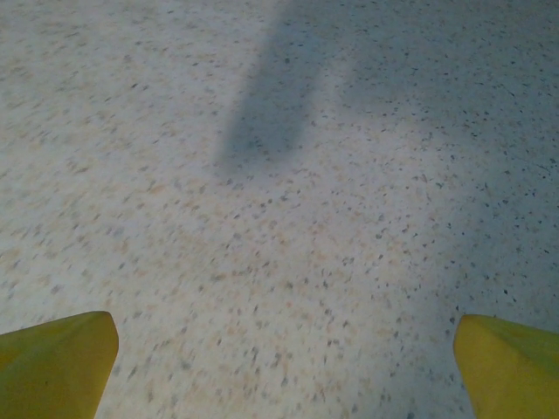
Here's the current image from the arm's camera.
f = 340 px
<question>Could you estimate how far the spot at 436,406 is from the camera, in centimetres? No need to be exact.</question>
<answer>14 centimetres</answer>
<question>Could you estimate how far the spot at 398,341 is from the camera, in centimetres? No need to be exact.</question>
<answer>15 centimetres</answer>
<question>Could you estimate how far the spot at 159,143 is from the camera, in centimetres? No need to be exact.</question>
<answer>19 centimetres</answer>
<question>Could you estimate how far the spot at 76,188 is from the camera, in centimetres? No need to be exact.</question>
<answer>17 centimetres</answer>
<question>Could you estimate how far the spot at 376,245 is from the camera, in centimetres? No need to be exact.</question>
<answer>17 centimetres</answer>
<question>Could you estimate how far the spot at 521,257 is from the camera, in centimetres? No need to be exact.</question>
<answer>18 centimetres</answer>
